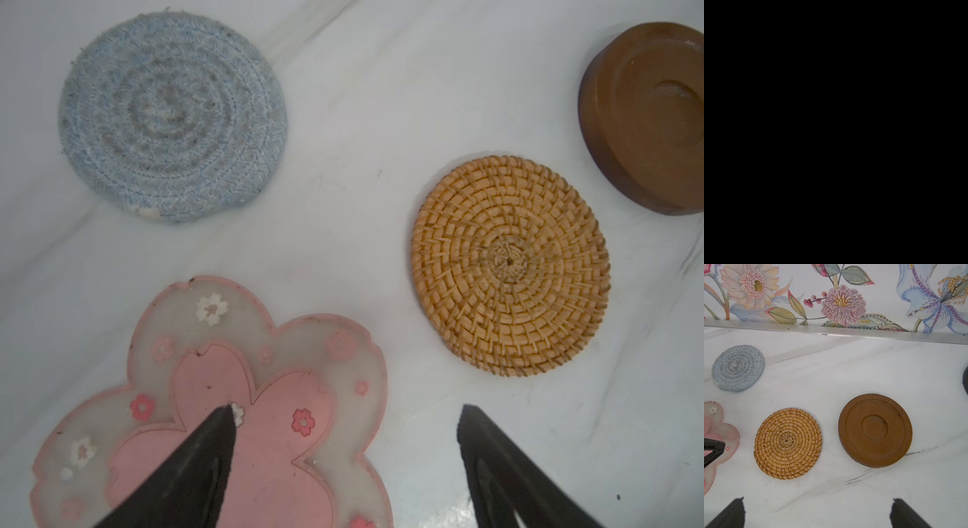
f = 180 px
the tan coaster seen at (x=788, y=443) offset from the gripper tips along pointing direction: 0.164 meters
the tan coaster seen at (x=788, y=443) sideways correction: left 0.047 meters
